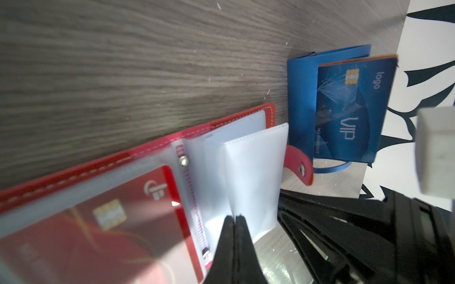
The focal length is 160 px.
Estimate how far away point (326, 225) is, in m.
0.09
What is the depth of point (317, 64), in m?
0.13
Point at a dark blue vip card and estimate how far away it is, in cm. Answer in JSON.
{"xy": [354, 83], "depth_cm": 13.0}
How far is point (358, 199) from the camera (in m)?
0.11
